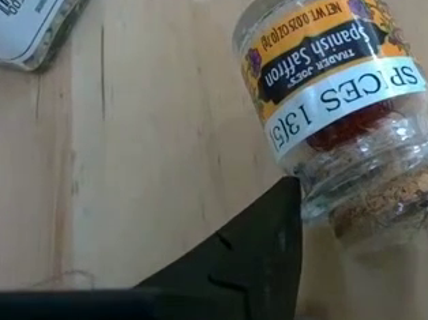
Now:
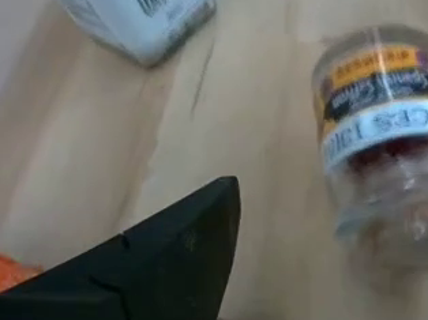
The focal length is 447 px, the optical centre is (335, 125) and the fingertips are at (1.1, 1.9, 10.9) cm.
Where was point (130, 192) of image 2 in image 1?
[62, 214]
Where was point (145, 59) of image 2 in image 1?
[26, 63]
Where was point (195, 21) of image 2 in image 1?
[72, 5]
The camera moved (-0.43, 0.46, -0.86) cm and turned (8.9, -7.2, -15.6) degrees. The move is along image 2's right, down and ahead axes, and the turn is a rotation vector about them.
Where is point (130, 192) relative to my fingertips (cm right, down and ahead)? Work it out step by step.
In image 1: (62, 214)
Lens distortion: small
Corrected for the turn = (62, 214) rotated by (-8.9, 7.2, 15.6) degrees = (105, 212)
Shift in x = 105 - 130 = -25 px
Pixels from centre = 105 - 335 = -230 px
Depth = (focal length * move right - pixels from centre * move ahead) / shift = (447 * (-0.43) - (-230) * (-0.86)) / (-25) = (-192.21 - 197.8) / (-25) = -390.01 / (-25) = 15.6 cm
Right of the camera = (x - centre x) * depth / focal length = (130 - 335) * 15.6 / 447 = -7.2 cm
Down from the camera = (y - centre y) * depth / focal length = (192 - 125) * 15.6 / 447 = 2.3 cm
From the fingertips = (right, down, depth) - fingertips = (-7.2, 2.3, 15.6) - (1.1, 1.9, 10.9) = (-8.3, 0.4, 4.7) cm
Would the fingertips close on that exact spot? no
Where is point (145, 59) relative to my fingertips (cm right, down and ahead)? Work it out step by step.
In image 1: (26, 63)
Lens distortion: small, but there's too little parallax to triangulate reliably
Depth by eye ~ 17.0 cm
Right of the camera = (x - centre x) * depth / focal length = (145 - 335) * 17.0 / 447 = -7.2 cm
Down from the camera = (y - centre y) * depth / focal length = (59 - 125) * 17.0 / 447 = -2.5 cm
From the fingertips = (right, down, depth) - fingertips = (-7.2, -2.5, 17.0) - (1.1, 1.9, 10.9) = (-8.3, -4.4, 6.1) cm
Would the fingertips close on that exact spot? no
